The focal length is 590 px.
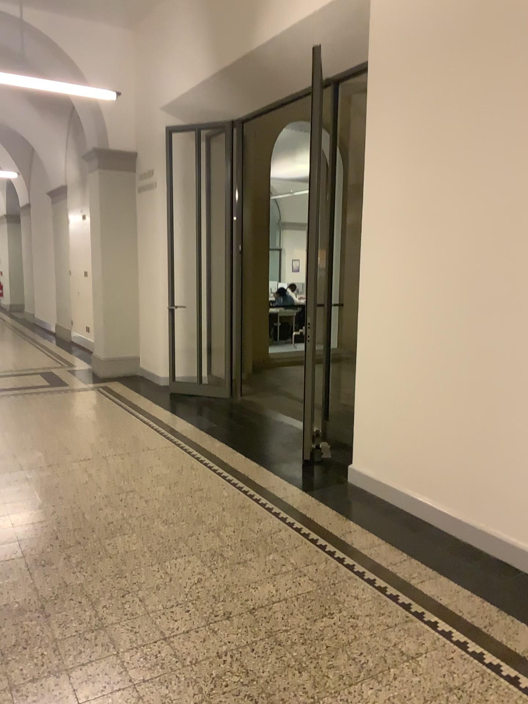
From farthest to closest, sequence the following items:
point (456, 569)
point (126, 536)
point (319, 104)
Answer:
point (319, 104)
point (126, 536)
point (456, 569)

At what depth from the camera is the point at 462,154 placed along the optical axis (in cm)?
322

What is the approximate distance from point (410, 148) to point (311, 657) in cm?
282

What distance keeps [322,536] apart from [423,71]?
2775 millimetres

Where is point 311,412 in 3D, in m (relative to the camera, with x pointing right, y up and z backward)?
(0.37, -0.53, -4.56)

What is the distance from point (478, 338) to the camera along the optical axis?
322cm

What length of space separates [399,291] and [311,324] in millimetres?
886

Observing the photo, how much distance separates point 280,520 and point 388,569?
797 millimetres

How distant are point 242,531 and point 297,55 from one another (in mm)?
3683

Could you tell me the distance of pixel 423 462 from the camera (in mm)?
3631

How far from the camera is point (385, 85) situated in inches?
146

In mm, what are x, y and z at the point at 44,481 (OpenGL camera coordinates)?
(-1543, -965, -4137)

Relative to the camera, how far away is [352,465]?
4.28 meters

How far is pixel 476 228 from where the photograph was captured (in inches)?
125

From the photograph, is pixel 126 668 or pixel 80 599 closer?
pixel 126 668

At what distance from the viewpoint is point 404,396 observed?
3760 millimetres

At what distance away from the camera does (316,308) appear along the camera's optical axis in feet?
14.6

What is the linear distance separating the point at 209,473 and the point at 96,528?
111cm

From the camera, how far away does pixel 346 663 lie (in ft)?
7.59

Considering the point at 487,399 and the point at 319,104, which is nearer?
the point at 487,399

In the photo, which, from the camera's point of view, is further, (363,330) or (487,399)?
(363,330)

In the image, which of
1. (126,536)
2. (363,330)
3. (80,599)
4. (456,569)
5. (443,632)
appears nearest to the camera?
(443,632)

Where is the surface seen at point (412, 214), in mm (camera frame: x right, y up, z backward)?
(918, 797, -3604)
